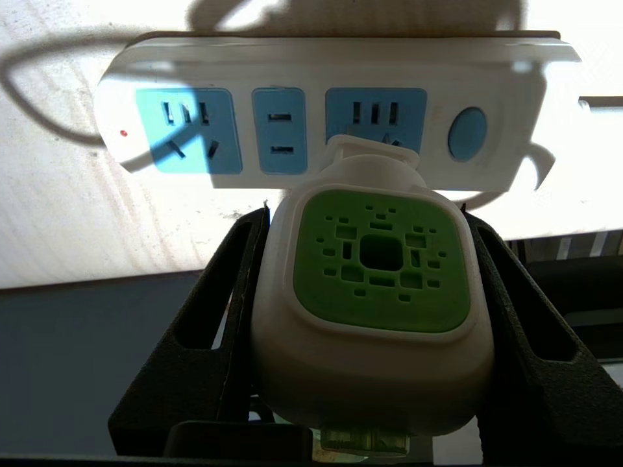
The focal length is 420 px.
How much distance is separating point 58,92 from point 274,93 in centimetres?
9.4

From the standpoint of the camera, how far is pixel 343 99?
0.150 meters

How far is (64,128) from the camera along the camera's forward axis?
0.610 ft

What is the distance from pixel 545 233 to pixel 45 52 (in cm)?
24.4

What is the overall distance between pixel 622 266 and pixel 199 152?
451mm

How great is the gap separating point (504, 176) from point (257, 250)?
0.374 feet

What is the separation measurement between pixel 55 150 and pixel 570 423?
0.214 metres

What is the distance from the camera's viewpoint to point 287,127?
0.157 m

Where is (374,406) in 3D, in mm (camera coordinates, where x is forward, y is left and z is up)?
(74, -11, -31)

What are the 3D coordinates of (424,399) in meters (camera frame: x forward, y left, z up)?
(0.073, -0.020, -0.029)

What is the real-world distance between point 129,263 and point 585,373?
237 mm

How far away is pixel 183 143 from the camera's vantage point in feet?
0.536

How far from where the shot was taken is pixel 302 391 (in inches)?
2.93

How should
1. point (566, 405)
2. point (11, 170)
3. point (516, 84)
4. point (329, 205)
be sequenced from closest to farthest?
point (566, 405) < point (329, 205) < point (516, 84) < point (11, 170)

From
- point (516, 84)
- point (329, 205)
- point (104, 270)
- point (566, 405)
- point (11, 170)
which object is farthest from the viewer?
point (104, 270)

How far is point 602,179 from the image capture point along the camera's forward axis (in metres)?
0.194

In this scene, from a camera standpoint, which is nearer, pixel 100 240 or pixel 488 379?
pixel 488 379

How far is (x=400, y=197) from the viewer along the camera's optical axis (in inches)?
3.74

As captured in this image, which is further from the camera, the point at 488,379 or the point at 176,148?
the point at 176,148

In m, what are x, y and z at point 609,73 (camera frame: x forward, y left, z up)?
(0.161, -0.116, 0.063)

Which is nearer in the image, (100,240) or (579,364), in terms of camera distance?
(579,364)

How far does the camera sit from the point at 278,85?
149 mm

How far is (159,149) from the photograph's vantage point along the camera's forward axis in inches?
6.52
